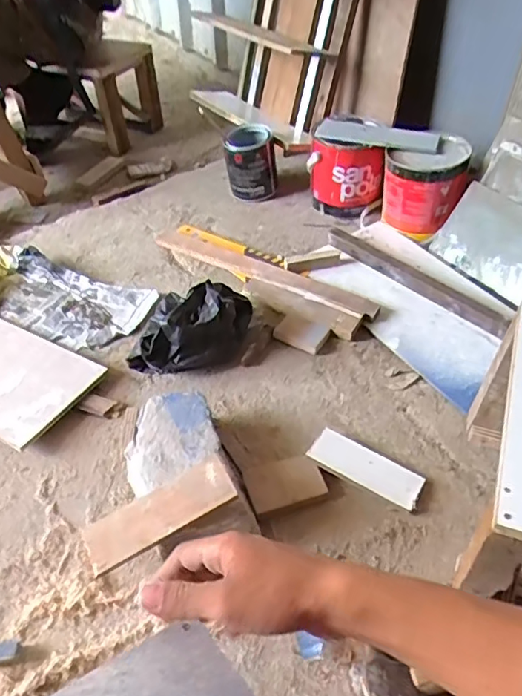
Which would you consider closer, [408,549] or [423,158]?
[408,549]

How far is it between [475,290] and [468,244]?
194 mm

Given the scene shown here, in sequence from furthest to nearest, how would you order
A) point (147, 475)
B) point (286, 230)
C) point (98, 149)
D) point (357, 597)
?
point (98, 149) → point (286, 230) → point (147, 475) → point (357, 597)

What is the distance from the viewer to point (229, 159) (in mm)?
1123

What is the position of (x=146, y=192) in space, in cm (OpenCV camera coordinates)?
(-25.8, -35.0, 122.9)

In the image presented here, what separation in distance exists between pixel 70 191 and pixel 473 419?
1047 mm

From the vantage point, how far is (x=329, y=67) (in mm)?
1084

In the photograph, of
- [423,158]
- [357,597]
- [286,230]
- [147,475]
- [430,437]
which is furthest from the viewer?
[286,230]

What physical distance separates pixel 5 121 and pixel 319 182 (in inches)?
26.57

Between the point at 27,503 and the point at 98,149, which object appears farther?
the point at 98,149

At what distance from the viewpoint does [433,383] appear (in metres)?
0.83

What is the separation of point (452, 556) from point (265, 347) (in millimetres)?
406

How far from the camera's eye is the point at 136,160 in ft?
4.66

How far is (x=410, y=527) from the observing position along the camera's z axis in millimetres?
672

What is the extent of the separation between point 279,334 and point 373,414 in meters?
0.21

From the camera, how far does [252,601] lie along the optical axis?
1.060 feet

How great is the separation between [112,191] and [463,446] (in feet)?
3.16

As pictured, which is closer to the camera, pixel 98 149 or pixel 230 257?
pixel 230 257

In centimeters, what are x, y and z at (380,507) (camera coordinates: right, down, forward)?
(15.1, 20.1, 68.9)

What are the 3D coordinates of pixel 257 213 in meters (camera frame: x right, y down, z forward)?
(-0.007, -0.284, 1.151)

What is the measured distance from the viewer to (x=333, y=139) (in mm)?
1069

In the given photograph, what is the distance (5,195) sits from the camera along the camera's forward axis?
1.27 m

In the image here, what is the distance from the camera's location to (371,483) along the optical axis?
0.70 metres
